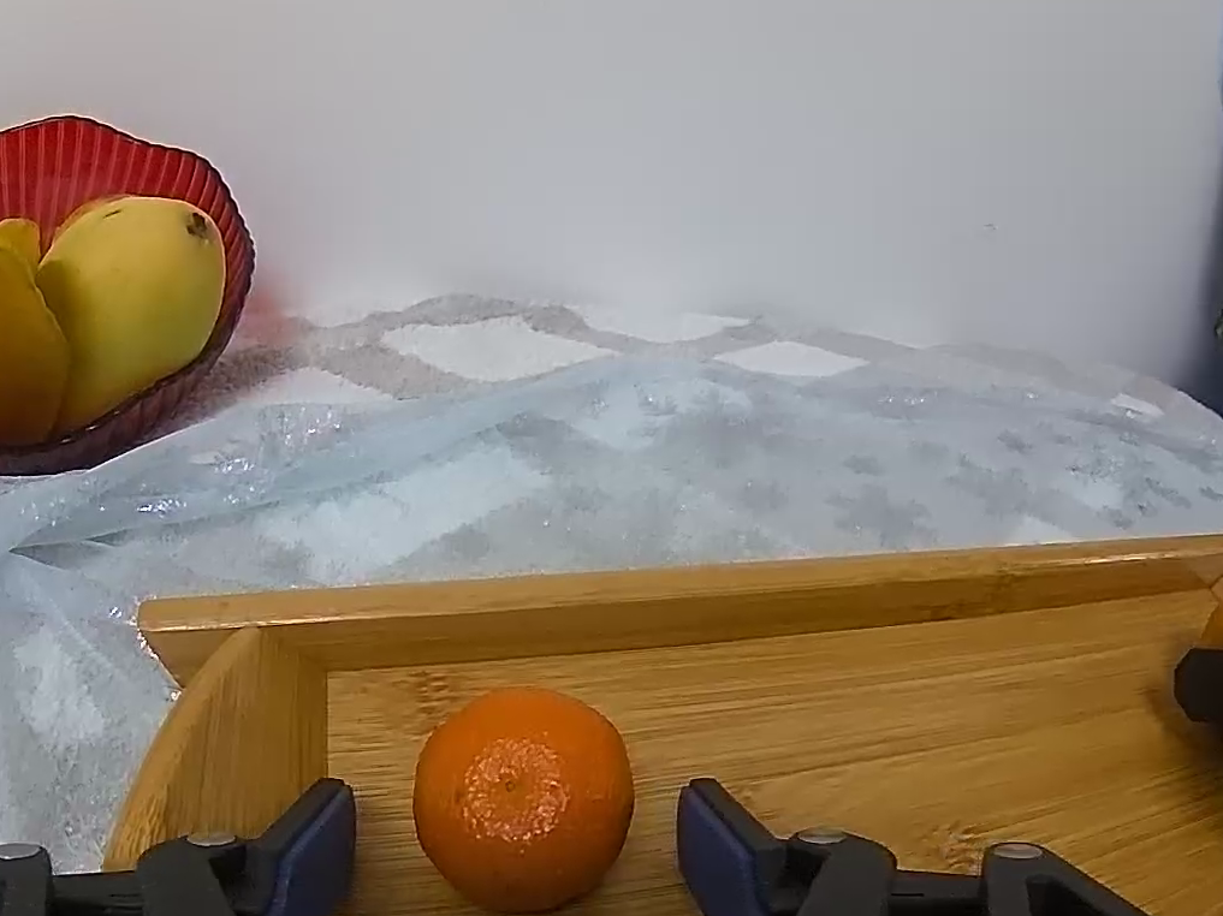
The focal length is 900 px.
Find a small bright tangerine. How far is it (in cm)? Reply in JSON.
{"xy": [523, 784], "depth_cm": 14.8}
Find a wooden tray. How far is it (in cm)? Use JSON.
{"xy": [937, 708], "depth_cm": 20.7}
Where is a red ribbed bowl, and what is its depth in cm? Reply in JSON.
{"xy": [35, 171], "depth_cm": 36.8}
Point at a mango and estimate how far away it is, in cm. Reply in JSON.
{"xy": [136, 268], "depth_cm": 29.5}
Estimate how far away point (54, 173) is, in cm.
37.1
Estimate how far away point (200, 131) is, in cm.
43.5
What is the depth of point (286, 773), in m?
0.17
